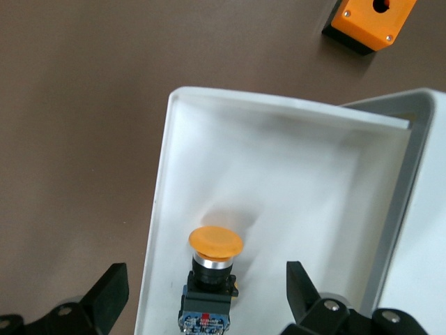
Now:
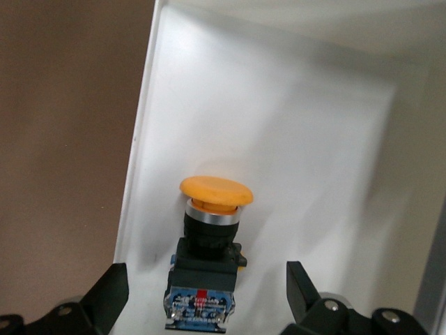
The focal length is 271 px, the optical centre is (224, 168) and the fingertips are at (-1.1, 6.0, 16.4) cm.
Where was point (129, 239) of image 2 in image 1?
[151, 272]
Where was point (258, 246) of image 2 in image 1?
[249, 277]
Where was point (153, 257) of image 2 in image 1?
[170, 285]
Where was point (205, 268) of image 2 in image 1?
[207, 298]
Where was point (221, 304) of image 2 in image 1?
[220, 323]
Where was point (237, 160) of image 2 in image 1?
[232, 212]
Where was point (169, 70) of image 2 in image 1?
[180, 148]
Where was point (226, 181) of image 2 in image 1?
[223, 232]
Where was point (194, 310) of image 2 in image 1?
[199, 328]
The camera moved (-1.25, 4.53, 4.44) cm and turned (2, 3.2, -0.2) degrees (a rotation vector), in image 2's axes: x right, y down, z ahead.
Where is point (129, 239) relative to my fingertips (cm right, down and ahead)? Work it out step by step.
Same point in image 1: (151, 272)
Lens distortion: small
Without the rotation = (151, 272) rotated by (-2, -3.2, 0.2) degrees = (133, 285)
Disparity in y = 285 - 239 = 46 px
Pixels from centre = 285 - 168 = 117 px
Depth = (focal length × move down - pixels from centre × move ahead) / disparity = (271 × 4.53 - 117 × 4.44) / 46 = (1227.63 - 519.48) / 46 = 708.15 / 46 = 15.4 cm
Right of the camera = (x - centre x) × depth / focal length = (129 - 224) × 15.4 / 271 = -5.4 cm
Down from the camera = (y - centre y) × depth / focal length = (239 - 168) × 15.4 / 271 = 4.0 cm
From the fingertips = (right, down, depth) - fingertips = (-5.4, 4.0, 15.4) - (-1.1, 6.0, 16.4) = (-4.3, -2.0, -1.0) cm
Would the fingertips close on that exact spot? no
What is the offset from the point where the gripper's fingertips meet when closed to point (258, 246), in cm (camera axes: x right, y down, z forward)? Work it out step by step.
Same point in image 1: (249, 277)
Lens distortion: small
Without the rotation = (249, 277) rotated by (-2, -3.2, 0.2) degrees = (234, 288)
Disparity in y = 288 - 246 = 42 px
Pixels from centre = 288 - 168 = 120 px
Depth = (focal length × move down - pixels from centre × move ahead) / disparity = (271 × 4.53 - 120 × 4.44) / 42 = (1227.63 - 532.8) / 42 = 694.83 / 42 = 16.5 cm
Right of the camera = (x - centre x) × depth / focal length = (258 - 224) × 16.5 / 271 = 2.1 cm
Down from the camera = (y - centre y) × depth / focal length = (246 - 168) × 16.5 / 271 = 4.7 cm
From the fingertips = (right, down, depth) - fingertips = (2.1, 4.7, 16.5) - (-1.1, 6.0, 16.4) = (3.2, -1.3, 0.1) cm
Would the fingertips close on that exact spot? maybe
